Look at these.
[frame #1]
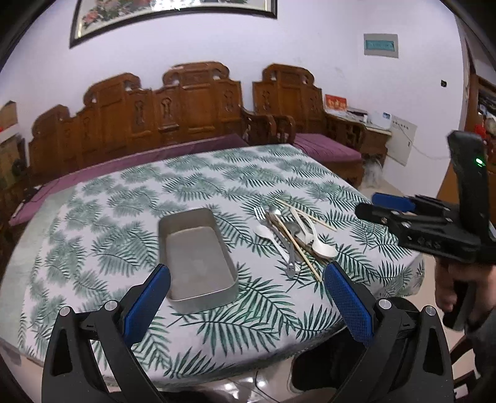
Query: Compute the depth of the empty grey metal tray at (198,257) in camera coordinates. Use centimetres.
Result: Estimated at 36.6 cm.
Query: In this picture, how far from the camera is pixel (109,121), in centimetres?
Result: Pixel (109,121) sits about 106.8 cm away.
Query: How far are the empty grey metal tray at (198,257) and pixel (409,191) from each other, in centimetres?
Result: Roughly 194.8 cm in a straight line.
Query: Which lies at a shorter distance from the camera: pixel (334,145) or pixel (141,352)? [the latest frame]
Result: Looks like pixel (141,352).
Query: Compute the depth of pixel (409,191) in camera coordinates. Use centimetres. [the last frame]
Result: It's roughly 134.0 cm from the lens.
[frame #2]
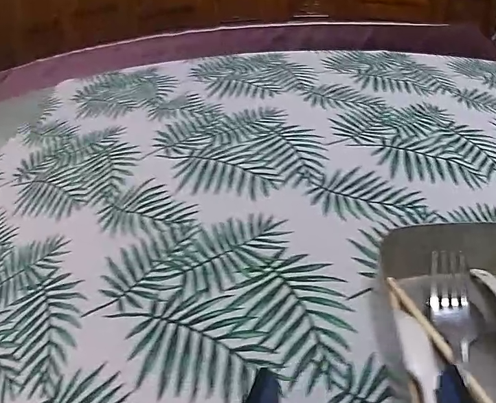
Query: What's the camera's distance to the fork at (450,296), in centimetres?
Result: Close to 27.2 cm.
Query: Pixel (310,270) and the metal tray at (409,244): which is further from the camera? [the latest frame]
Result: It would be pixel (310,270).
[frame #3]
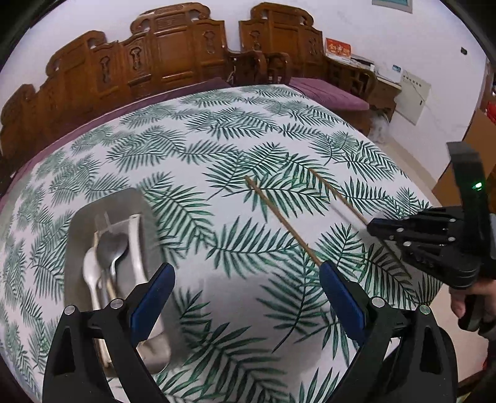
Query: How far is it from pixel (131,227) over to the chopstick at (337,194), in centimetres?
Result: Approximately 29.8 cm.
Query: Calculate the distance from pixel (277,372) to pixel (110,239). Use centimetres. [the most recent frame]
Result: Straight line: 24.4 cm.
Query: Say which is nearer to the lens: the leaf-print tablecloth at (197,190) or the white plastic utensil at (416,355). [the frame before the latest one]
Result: It's the white plastic utensil.
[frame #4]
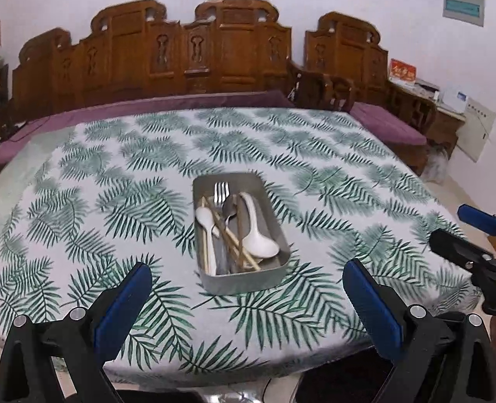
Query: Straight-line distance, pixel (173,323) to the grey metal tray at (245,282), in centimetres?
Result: Straight line: 11.0 cm.
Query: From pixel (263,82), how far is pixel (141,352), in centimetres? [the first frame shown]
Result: The distance is about 175.1 cm.
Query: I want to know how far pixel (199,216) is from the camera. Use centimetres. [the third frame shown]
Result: I'd estimate 24.7 cm.
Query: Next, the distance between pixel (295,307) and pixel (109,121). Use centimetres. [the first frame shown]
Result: About 163.5 cm.
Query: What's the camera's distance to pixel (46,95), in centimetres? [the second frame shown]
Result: It's about 71.2 cm away.
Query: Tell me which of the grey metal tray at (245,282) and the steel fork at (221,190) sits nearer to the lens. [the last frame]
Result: The grey metal tray is nearer.
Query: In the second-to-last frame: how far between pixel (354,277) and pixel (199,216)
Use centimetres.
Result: Close to 21.3 cm.
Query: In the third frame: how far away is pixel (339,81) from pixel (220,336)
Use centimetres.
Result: 159.9 cm or so.
